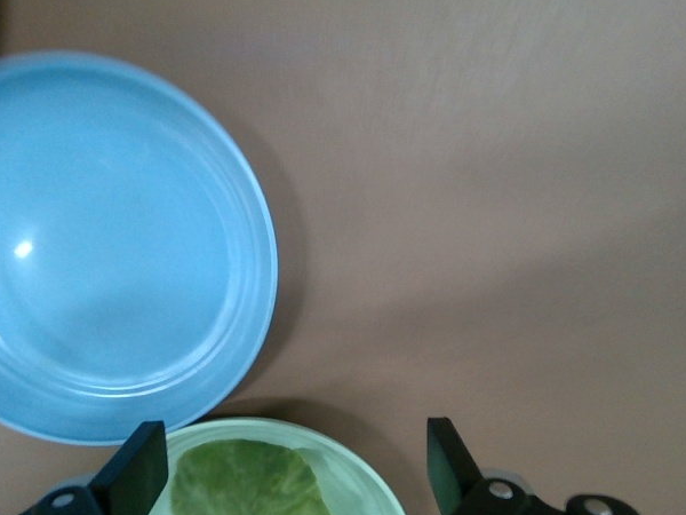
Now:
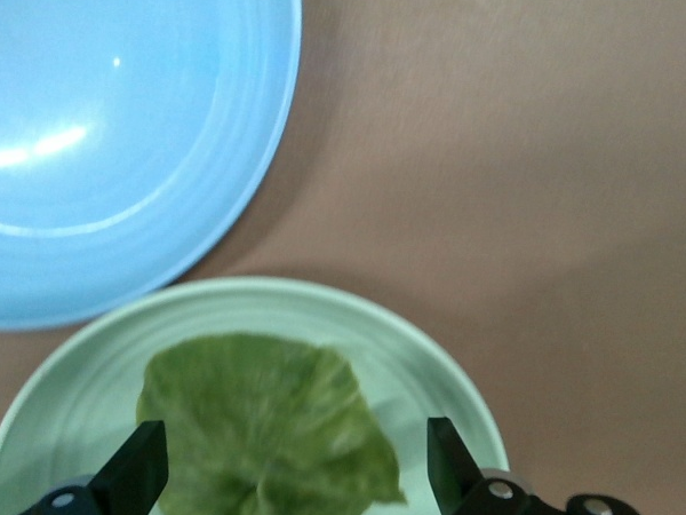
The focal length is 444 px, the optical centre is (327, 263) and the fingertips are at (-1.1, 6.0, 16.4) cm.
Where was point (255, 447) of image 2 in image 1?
out of view
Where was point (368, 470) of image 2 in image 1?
out of view
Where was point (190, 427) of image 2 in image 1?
[205, 504]
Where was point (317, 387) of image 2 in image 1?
[289, 479]
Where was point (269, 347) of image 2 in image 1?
[258, 450]
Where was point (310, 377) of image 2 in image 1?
[285, 472]
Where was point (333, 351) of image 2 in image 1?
[300, 454]
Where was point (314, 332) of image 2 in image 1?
[289, 441]
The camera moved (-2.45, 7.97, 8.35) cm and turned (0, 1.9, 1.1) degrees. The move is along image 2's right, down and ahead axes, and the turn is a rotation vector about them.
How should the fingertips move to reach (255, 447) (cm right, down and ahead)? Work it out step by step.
In image 1: out of view, so can't triangulate
Depth ≈ 16.6 cm
Right of the camera = (x - centre x) * depth / focal length = (255 - 327) * 16.6 / 444 = -2.7 cm
Down from the camera = (y - centre y) * depth / focal length = (447 - 263) * 16.6 / 444 = 6.9 cm
From the fingertips = (right, down, depth) - fingertips = (-2.7, 6.9, 16.6) - (-1.1, 6.0, 16.4) = (-1.6, 0.9, 0.2) cm
Would the fingertips close on that exact spot? yes
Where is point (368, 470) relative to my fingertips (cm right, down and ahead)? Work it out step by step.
In image 1: out of view, so can't triangulate
Depth ≈ 16.4 cm
Right of the camera = (x - centre x) * depth / focal length = (368 - 327) * 16.4 / 444 = 1.5 cm
Down from the camera = (y - centre y) * depth / focal length = (470 - 263) * 16.4 / 444 = 7.6 cm
From the fingertips = (right, down, depth) - fingertips = (1.5, 7.6, 16.4) - (-1.1, 6.0, 16.4) = (2.6, 1.6, 0.0) cm
Would the fingertips close on that exact spot? maybe
